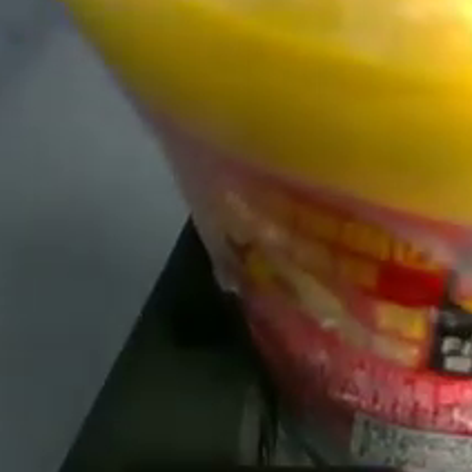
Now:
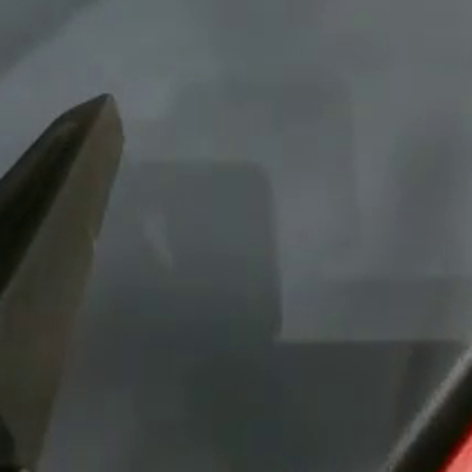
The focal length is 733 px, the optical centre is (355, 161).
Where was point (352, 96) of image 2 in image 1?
out of view
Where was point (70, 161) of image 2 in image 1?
on the gripper
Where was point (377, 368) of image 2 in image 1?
out of view
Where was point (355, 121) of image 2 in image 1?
out of view
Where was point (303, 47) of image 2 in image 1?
out of view
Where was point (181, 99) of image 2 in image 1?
out of view
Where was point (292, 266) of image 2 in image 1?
out of view
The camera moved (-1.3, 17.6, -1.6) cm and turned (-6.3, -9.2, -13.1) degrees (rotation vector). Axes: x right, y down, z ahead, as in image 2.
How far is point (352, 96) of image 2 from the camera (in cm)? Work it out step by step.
Match in image 1: out of view, so can't triangulate
Depth ≈ 18.6 cm
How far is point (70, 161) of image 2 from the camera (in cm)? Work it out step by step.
Match in image 1: it moves with the camera, so can't triangulate
Depth ≈ 10.2 cm
